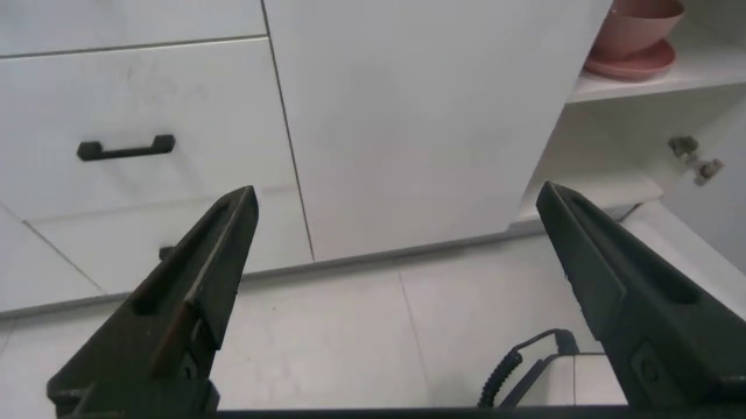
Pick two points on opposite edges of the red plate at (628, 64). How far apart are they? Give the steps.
Real span: about 14.2 cm
Edge pixels: (588, 71), (675, 56)
Apparent span = sqrt((675 - 588)^2 + (71 - 56)^2) = 88 px
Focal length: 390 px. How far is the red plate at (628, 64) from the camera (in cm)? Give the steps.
Distance from the camera = focal length * real span / apparent span = 390 * 14.2 / 88 = 62.9 cm
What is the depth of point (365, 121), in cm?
50.4
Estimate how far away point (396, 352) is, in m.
0.742
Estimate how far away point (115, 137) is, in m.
0.445
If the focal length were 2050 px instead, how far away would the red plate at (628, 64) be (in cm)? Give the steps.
Distance from the camera = focal length * real span / apparent span = 2050 * 14.2 / 88 = 330.8 cm
